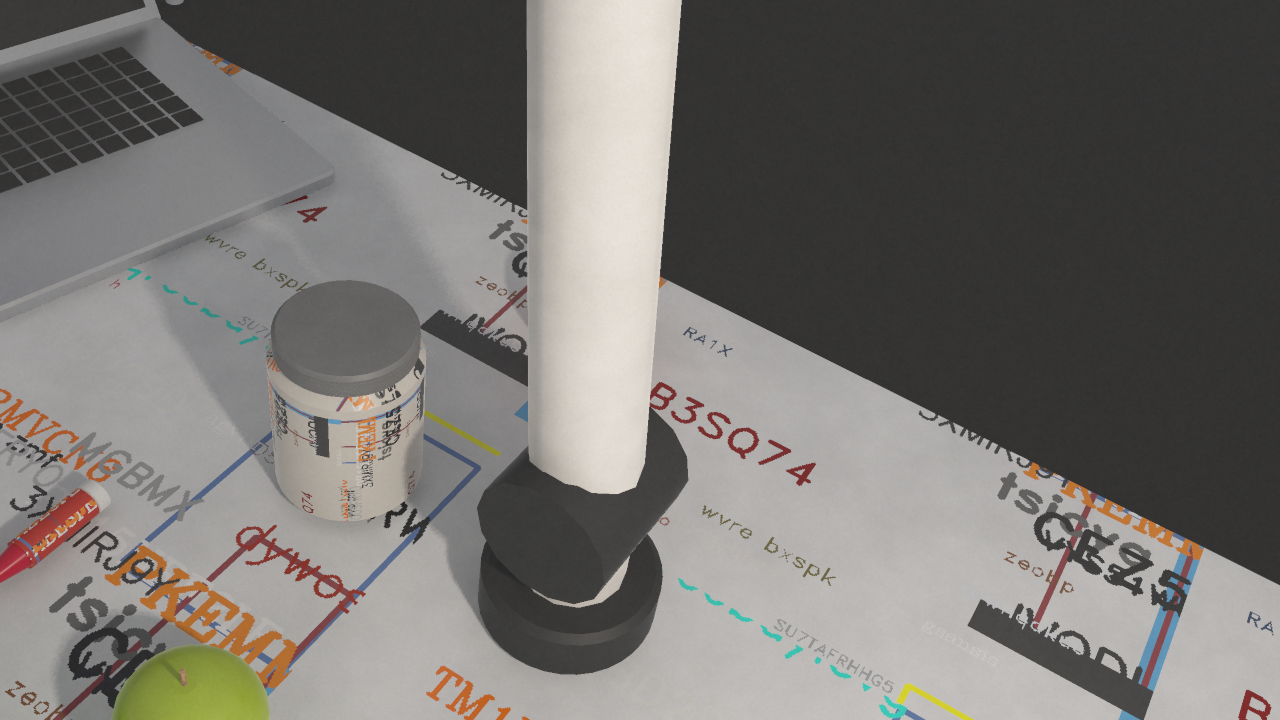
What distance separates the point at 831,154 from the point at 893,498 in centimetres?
138.8

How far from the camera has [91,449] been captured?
0.74 m

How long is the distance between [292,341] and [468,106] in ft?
4.80

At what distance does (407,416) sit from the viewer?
69.4cm

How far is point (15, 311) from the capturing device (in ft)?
2.64

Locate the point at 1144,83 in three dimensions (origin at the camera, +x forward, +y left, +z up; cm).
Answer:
(241.7, -91.7, 50.2)

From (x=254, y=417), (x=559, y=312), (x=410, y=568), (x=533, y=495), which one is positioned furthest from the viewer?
(x=254, y=417)

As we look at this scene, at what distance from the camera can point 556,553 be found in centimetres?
62.3

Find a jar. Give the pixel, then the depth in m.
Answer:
(347,399), 0.665 m

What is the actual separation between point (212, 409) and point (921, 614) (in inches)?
16.68

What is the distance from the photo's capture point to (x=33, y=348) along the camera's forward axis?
791mm

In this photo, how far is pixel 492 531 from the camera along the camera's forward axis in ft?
2.11

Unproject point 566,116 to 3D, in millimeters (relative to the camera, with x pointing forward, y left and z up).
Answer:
(483, 27, 88)

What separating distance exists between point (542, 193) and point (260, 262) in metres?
0.42

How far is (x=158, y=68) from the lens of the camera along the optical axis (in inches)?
38.86

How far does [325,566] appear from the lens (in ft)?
2.33

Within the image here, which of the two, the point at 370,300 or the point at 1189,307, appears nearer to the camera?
the point at 370,300

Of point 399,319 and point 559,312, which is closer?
point 559,312
